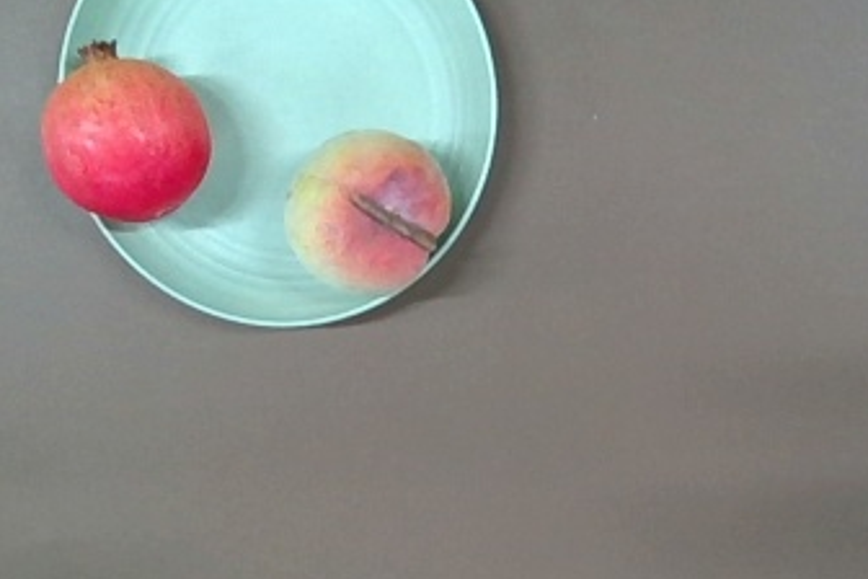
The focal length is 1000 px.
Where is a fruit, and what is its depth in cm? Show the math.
Location: (125, 143)
Edge pixels: (53, 96), (200, 183)
Size in pixels = sqrt((200 - 53)**2 + (183 - 96)**2) = 171 px
True size ~ 7.7 cm
Depth = focal length * true size / size in pixels = 1000 * 7.7 / 171 = 45.0 cm
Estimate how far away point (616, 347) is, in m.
0.544
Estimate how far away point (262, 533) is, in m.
0.570
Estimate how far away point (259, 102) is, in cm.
53.2
